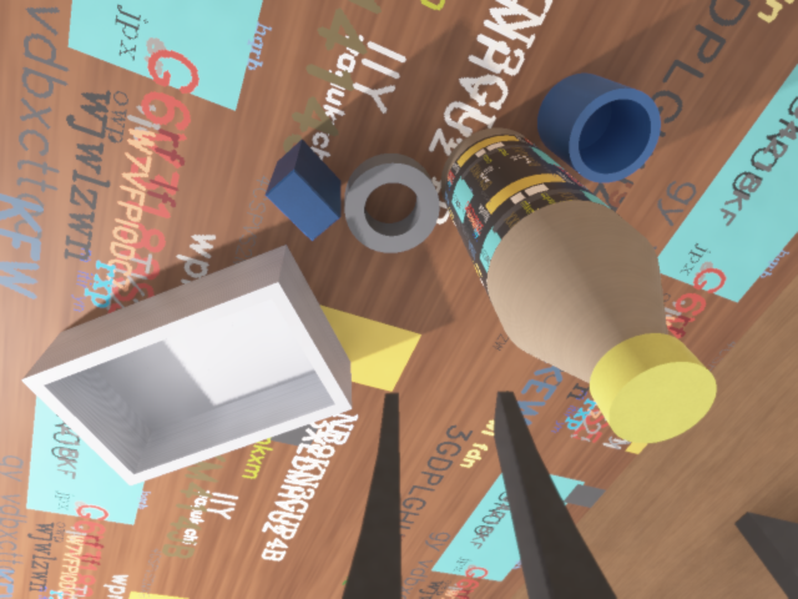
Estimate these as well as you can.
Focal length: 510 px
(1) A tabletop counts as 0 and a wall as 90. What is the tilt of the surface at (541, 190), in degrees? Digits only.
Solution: 90
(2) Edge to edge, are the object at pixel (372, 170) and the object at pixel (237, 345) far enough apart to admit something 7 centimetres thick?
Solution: no
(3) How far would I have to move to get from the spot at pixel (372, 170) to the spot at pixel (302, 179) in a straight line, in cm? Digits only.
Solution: 5
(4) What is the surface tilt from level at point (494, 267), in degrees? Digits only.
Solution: 90
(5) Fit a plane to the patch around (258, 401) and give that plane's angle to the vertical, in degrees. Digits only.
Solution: 0
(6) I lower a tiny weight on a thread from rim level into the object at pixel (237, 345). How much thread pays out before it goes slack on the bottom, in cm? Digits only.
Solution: 4
